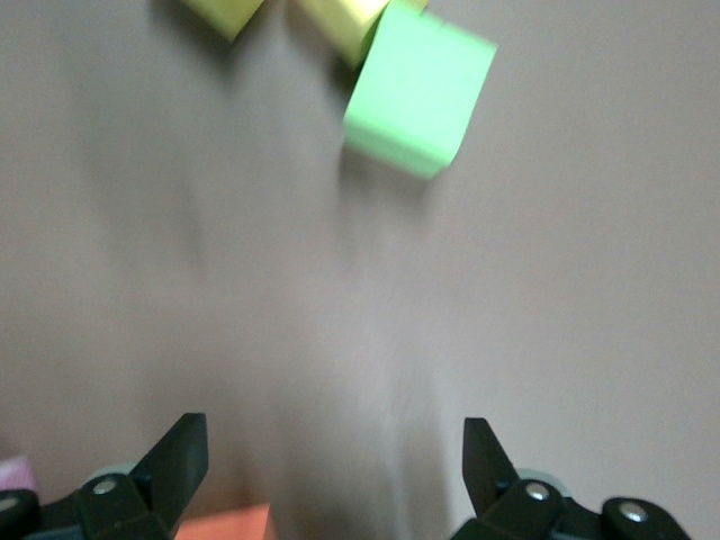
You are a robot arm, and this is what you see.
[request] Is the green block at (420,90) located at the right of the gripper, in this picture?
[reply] Yes.
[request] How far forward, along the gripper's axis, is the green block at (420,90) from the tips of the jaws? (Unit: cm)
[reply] Approximately 6.6 centimeters.
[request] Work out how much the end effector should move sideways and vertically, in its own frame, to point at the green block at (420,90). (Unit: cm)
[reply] Right: 3.8 centimeters; up: 14.9 centimeters.
